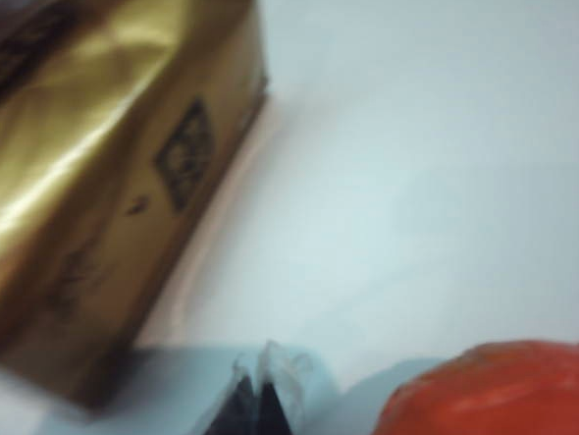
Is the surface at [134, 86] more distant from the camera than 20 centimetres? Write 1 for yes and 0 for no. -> 0
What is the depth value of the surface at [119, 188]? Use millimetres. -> It's about 107 millimetres away.
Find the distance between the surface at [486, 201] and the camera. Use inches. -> Roughly 6.3 inches from the viewpoint.
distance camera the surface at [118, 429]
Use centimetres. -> Around 12.3 centimetres.
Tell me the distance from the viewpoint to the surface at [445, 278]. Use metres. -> Roughly 0.144 metres from the viewpoint.
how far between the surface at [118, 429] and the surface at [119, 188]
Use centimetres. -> Somewhere around 6.7 centimetres.
